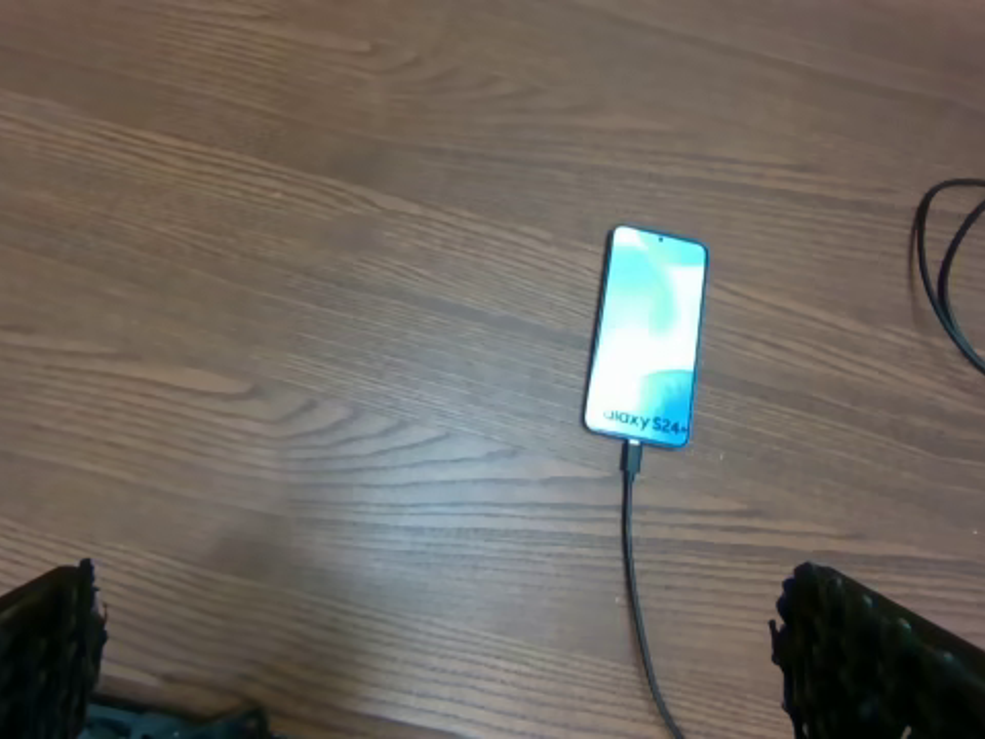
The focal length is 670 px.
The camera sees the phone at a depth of 0.486 m.
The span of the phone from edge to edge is 0.077 m.
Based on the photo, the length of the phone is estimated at 0.156 m.
